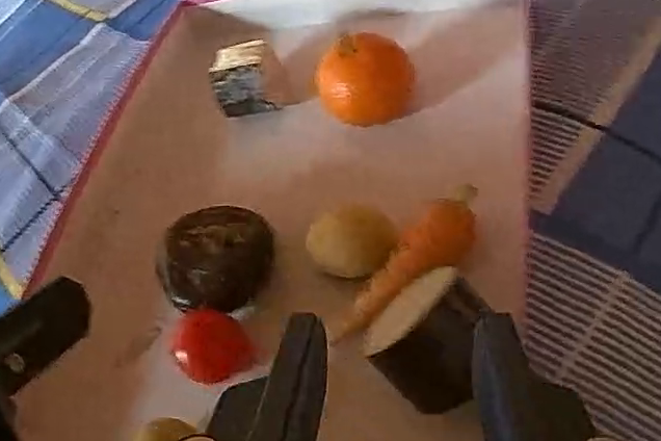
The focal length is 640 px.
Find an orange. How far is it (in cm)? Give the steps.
Location: (363, 79)
Edges: (315, 79), (414, 79)
Apparent size = 414 - 315 = 99 px
Real size ≈ 4.0 cm
Distance from the camera = focal length · real size / apparent size = 640 · 4.0 / 99 = 25.9 cm
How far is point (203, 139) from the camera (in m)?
0.291
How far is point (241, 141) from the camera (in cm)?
28.2
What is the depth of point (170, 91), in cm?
31.5
